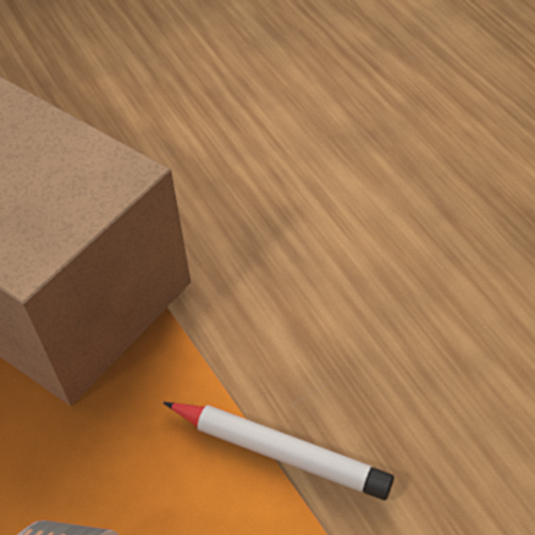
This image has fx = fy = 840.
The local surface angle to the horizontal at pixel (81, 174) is 0°.
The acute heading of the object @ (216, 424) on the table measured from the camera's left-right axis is 24°.
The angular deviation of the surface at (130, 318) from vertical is 0°.
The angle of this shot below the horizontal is 52°.
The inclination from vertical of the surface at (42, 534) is 46°.
